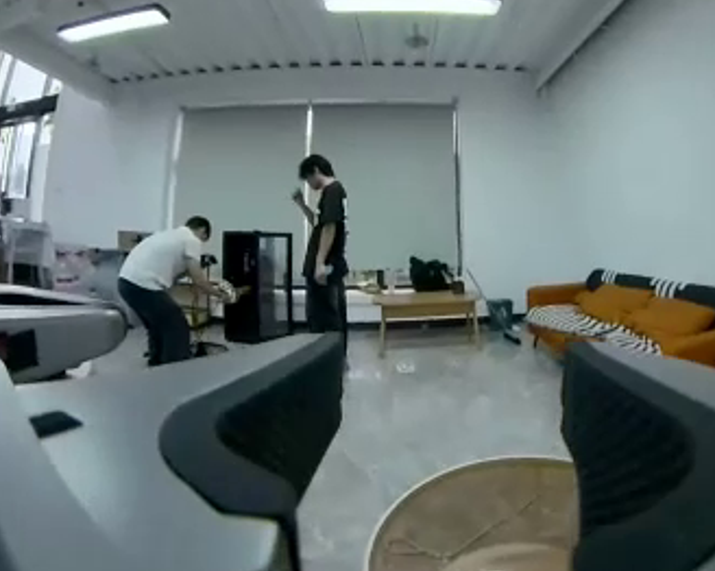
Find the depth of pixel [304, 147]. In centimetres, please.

Estimated at 356.6 cm.

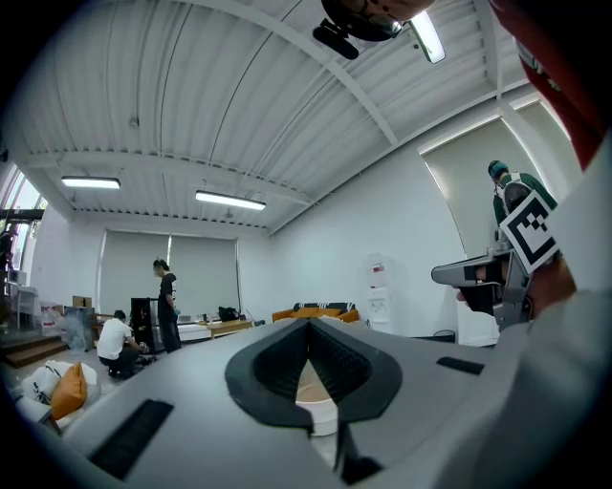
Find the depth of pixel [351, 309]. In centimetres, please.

Estimated at 217.9 cm.

